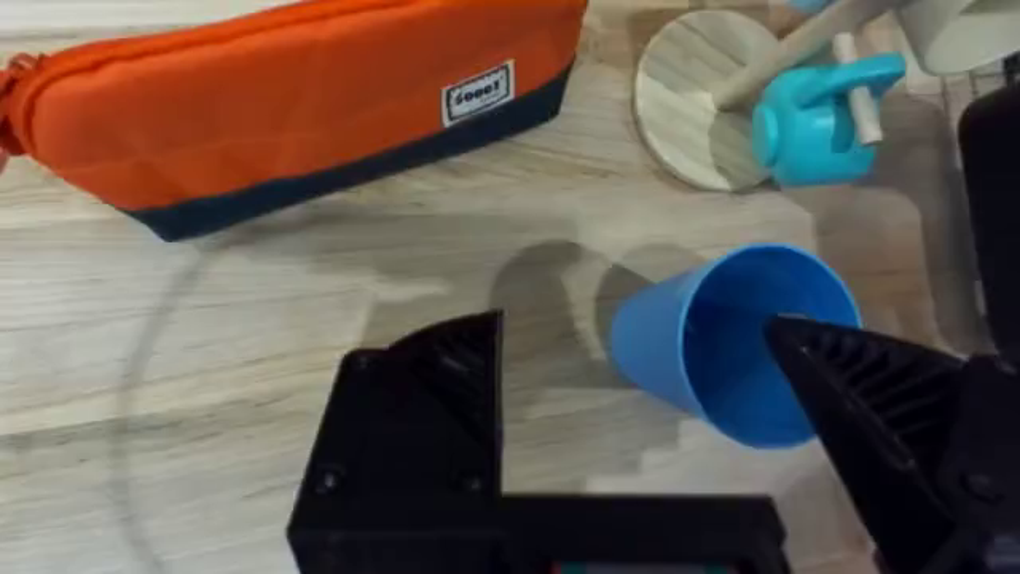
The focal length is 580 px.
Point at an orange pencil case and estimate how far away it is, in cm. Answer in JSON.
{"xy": [214, 121], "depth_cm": 21.2}
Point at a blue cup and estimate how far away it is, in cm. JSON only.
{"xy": [681, 369], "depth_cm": 20.8}
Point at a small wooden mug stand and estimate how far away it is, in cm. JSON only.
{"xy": [713, 58], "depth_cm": 32.3}
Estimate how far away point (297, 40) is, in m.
0.194
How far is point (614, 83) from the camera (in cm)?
32.1
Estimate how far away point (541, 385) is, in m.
0.302
